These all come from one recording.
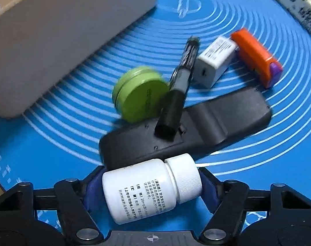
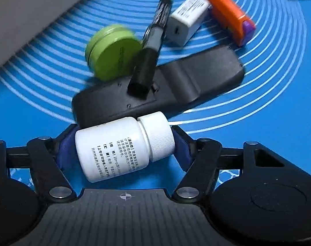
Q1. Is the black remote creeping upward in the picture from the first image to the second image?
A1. yes

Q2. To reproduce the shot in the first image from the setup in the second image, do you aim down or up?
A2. up

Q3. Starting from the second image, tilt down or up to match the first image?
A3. up

